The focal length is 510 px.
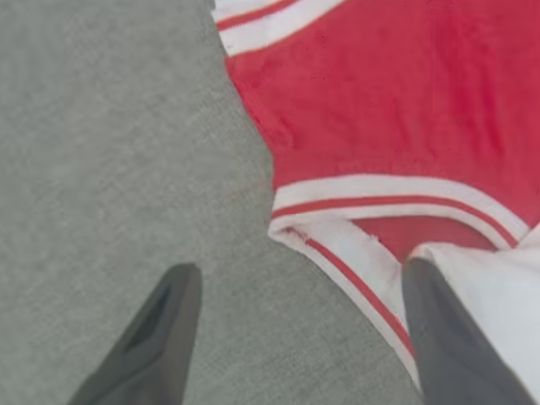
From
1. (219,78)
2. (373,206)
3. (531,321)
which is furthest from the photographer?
(219,78)

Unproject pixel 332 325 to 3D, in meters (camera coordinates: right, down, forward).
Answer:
(0.025, 0.048, 0.196)

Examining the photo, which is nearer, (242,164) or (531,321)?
(531,321)

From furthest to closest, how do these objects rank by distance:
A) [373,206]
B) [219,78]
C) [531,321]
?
[219,78]
[373,206]
[531,321]

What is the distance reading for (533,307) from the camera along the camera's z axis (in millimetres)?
171

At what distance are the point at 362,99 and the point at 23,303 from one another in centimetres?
16.2

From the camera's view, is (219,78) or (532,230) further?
(219,78)

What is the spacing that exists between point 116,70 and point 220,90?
4.7cm

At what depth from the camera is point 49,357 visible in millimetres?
209

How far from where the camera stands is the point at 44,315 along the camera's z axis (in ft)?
0.697

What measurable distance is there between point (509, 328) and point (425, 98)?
9.7 cm

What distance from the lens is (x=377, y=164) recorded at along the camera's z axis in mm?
200

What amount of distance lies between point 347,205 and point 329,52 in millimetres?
65

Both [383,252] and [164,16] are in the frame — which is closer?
[383,252]

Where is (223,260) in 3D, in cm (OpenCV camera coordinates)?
(-1.8, 2.3, 20.6)

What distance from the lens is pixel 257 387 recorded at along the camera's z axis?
0.642 ft

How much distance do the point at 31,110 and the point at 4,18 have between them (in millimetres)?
49

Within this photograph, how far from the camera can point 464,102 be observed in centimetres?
19.9

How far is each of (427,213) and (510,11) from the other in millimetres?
93

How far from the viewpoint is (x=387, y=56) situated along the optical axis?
8.22 inches

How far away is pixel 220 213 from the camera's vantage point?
20.9cm

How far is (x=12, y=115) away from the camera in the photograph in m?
0.234

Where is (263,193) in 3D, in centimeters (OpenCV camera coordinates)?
(-0.2, -0.4, 20.9)
